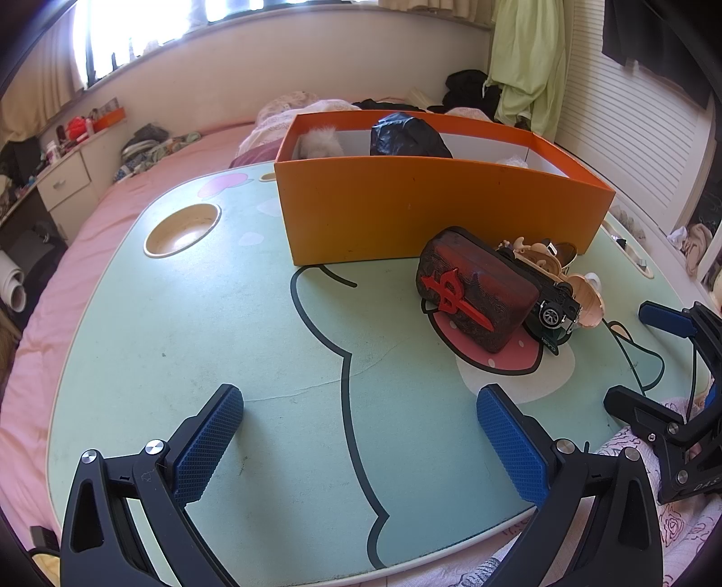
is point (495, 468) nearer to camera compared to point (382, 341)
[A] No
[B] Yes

[B]

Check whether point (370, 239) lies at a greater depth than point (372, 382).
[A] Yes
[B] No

[A]

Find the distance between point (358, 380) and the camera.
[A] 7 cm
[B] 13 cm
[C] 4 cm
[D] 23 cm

[B]

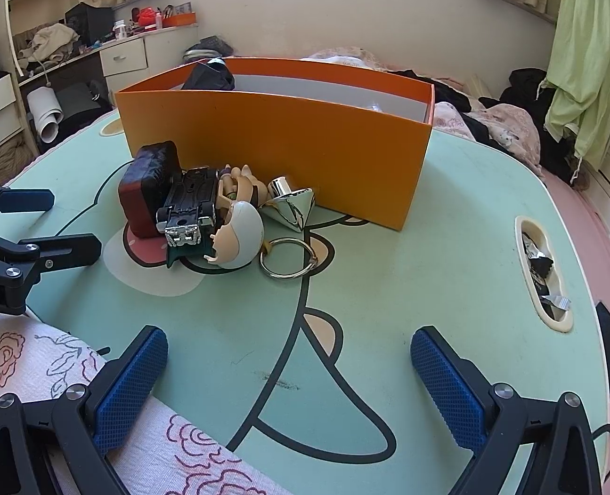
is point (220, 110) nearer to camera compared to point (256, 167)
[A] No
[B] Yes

[B]

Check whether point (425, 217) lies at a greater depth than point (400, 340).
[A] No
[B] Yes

[B]

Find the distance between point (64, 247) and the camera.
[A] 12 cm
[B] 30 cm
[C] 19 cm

[A]

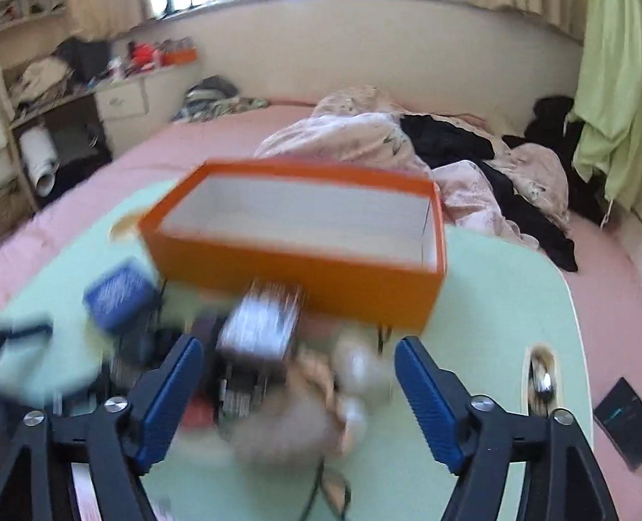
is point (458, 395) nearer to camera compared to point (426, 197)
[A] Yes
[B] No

[A]

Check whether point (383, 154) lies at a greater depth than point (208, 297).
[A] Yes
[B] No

[A]

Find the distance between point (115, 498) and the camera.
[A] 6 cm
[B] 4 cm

[B]

